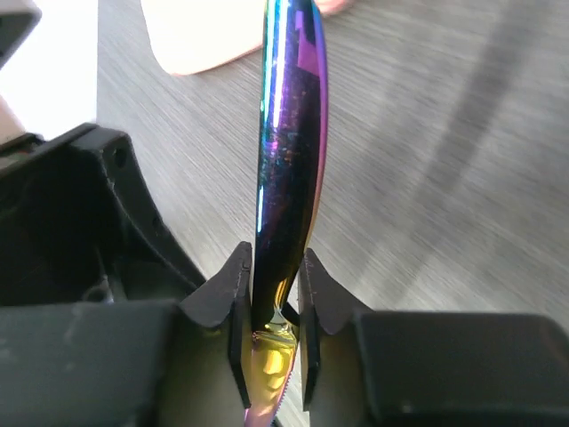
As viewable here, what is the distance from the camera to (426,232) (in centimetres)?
16.0

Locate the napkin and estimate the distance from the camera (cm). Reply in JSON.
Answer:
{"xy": [205, 36], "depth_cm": 28.5}

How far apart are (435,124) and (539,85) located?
3.9 cm

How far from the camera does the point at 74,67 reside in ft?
1.900

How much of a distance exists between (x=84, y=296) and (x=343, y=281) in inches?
5.19

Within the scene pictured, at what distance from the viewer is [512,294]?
0.443ft

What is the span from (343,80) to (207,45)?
154mm

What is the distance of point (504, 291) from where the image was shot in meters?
0.137

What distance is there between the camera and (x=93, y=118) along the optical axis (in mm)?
650

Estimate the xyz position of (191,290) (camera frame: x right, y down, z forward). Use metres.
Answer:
(-0.044, 0.036, 0.161)

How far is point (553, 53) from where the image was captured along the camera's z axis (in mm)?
116

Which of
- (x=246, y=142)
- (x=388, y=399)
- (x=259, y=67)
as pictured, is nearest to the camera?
(x=388, y=399)

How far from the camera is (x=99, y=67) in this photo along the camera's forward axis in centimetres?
54.3

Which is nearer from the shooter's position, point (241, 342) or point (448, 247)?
point (241, 342)

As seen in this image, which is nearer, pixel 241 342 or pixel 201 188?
pixel 241 342

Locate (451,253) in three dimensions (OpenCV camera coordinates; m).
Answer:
(0.073, 0.018, 0.152)

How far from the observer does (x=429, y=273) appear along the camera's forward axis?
0.161m

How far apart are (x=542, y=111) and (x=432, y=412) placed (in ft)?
0.427
